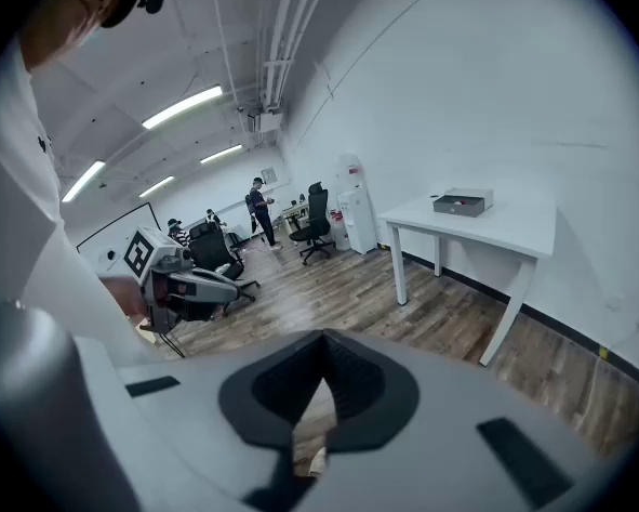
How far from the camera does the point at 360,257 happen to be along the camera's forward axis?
207.5 centimetres

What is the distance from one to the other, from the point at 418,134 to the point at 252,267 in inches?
121.65

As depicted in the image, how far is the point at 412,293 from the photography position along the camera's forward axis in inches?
49.23

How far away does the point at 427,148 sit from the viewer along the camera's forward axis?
0.92m

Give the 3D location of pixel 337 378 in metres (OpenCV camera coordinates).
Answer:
(0.011, 0.076, 0.088)

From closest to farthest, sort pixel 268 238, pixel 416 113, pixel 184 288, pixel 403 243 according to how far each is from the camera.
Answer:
pixel 184 288, pixel 416 113, pixel 403 243, pixel 268 238

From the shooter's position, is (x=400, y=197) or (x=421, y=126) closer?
(x=421, y=126)

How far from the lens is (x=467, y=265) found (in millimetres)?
1007

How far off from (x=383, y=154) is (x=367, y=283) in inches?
49.88

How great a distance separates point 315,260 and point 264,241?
201.1cm

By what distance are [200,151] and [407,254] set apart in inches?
206.89

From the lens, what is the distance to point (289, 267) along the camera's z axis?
2.48m

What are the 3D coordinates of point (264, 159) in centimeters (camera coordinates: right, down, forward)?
(-170.5, -293.4, 442.9)

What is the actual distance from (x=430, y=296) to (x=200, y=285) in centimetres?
145.5

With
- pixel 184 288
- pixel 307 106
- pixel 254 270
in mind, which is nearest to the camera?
pixel 184 288

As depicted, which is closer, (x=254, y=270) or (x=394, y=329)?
(x=394, y=329)

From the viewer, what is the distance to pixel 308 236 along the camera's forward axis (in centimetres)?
227.3

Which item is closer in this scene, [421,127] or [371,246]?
[421,127]

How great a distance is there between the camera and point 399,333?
99.7 cm

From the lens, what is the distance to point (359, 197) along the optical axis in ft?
6.00

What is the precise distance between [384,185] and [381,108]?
73.2 centimetres

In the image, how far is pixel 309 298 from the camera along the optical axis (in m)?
1.68

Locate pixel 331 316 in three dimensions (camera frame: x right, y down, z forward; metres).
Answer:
(0.100, 0.521, 1.360)
